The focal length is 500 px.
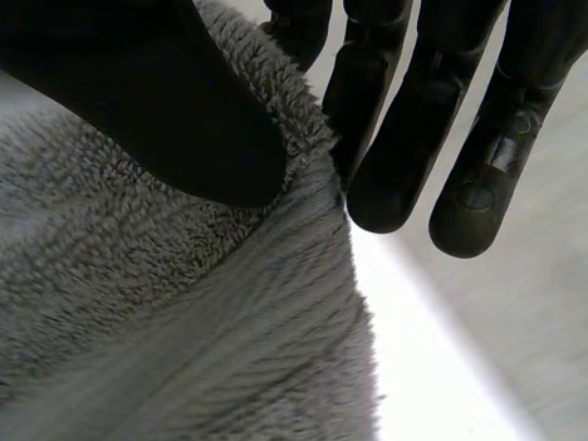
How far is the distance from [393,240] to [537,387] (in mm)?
243

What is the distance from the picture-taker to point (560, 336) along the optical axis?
0.545 m

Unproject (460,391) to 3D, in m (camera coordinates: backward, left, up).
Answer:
(-0.485, -0.168, -0.172)

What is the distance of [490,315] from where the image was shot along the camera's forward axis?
0.592 meters

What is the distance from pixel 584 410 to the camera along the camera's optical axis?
0.538 m

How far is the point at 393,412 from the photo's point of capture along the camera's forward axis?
1.321ft

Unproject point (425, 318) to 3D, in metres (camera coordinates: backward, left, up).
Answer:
(-0.528, -0.142, -0.106)

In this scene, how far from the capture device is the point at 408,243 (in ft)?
1.998

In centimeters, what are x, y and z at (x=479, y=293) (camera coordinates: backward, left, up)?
(-59.8, -22.8, -9.0)

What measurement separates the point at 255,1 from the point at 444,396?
1.996ft

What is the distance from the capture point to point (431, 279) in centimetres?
58.8

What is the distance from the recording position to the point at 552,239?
1.770 feet

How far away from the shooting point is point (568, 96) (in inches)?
20.24

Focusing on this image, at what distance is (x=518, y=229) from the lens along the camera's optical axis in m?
0.561
